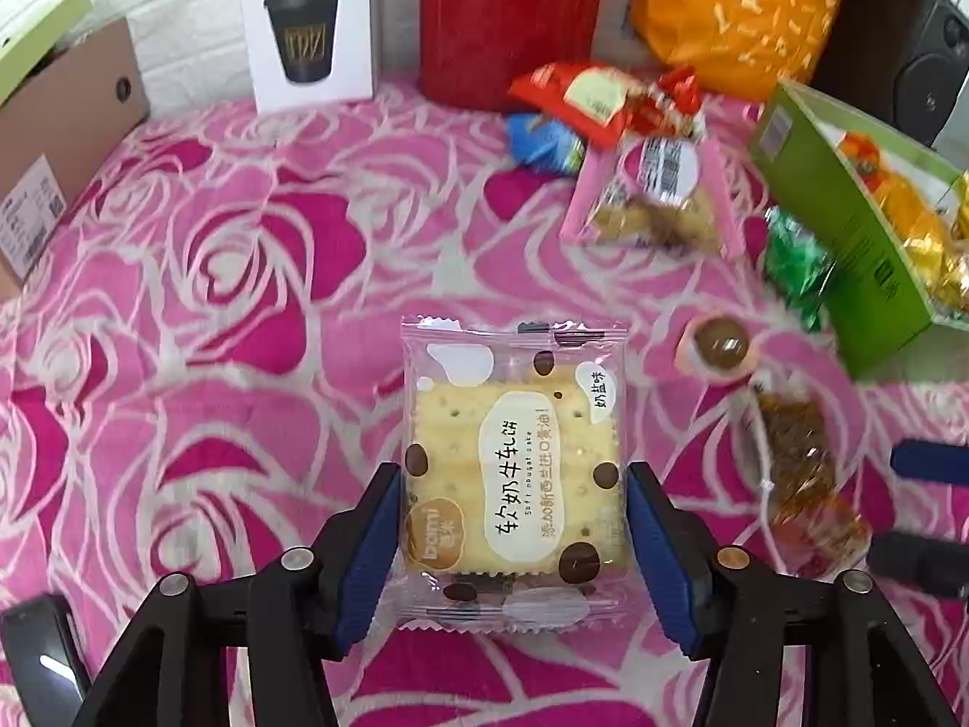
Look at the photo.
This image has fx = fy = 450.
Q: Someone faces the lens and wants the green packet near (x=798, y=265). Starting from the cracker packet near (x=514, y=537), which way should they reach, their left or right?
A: left
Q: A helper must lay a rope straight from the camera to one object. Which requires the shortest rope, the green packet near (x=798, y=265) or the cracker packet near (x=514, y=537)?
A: the cracker packet
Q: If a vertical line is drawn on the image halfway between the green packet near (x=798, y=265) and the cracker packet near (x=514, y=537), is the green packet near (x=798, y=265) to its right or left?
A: right
